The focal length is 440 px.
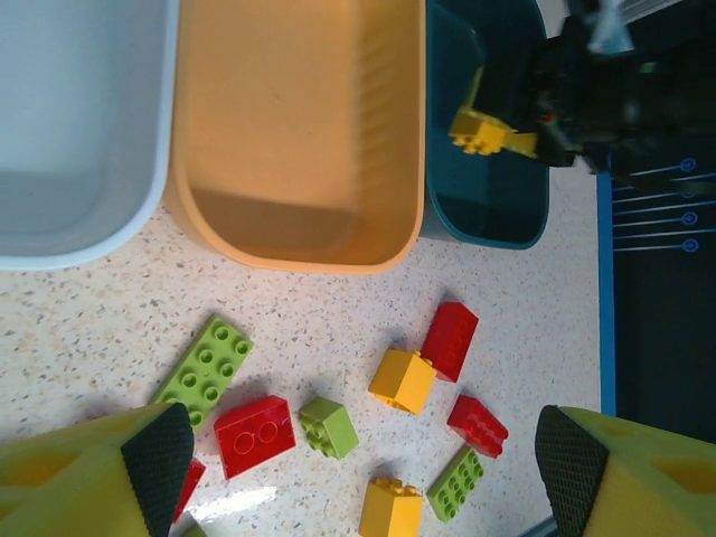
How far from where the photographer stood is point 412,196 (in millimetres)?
301

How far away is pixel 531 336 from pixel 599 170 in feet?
0.749

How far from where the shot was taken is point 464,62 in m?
0.435

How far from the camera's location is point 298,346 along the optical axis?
30.9cm

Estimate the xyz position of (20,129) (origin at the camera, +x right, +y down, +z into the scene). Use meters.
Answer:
(-0.167, -0.069, 0.214)

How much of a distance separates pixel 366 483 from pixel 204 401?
158 millimetres

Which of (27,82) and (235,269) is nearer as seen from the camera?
(27,82)

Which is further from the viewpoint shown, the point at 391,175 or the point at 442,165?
the point at 442,165

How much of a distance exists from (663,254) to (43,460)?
722mm

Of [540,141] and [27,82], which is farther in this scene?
[540,141]

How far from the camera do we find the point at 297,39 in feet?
1.029

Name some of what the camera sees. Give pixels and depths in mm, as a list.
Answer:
- orange tray (298, 134): 312 mm

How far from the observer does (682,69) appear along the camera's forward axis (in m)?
0.238

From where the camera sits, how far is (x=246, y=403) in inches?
11.18

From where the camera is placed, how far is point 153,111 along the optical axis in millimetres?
206

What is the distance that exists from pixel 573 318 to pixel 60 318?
0.545 metres

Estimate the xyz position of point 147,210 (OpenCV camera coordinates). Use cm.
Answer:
(-9.3, -2.5, 19.0)

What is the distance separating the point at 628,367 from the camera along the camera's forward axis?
0.636 m
